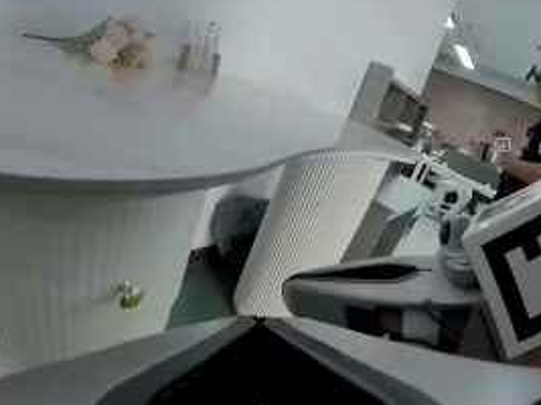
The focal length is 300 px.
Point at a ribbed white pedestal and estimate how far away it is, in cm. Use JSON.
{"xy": [321, 199], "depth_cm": 85.6}
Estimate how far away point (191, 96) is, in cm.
42.1
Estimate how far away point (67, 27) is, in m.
0.561
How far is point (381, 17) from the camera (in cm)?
136.2
